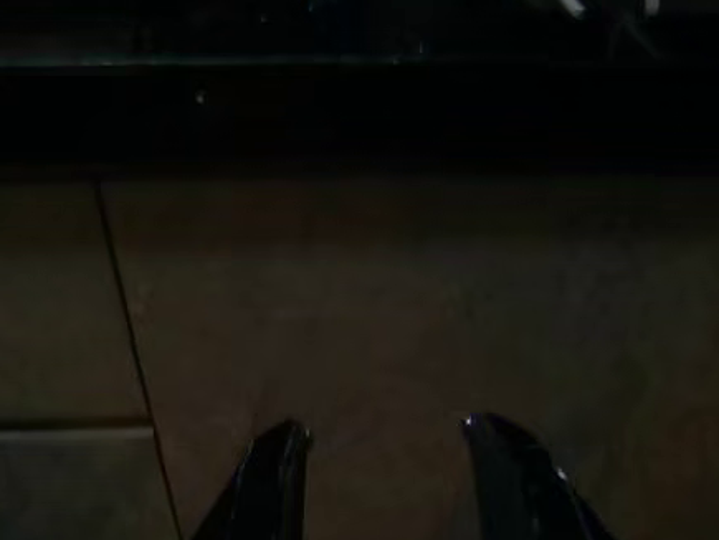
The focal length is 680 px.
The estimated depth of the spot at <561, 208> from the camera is 35.6 centimetres.
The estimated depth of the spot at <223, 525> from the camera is 8.0 centimetres.
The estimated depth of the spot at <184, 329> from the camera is 38.2 centimetres.
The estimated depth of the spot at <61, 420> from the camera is 41.7 centimetres.
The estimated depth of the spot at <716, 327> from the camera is 42.7 centimetres.
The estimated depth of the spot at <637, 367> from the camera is 44.1 centimetres.
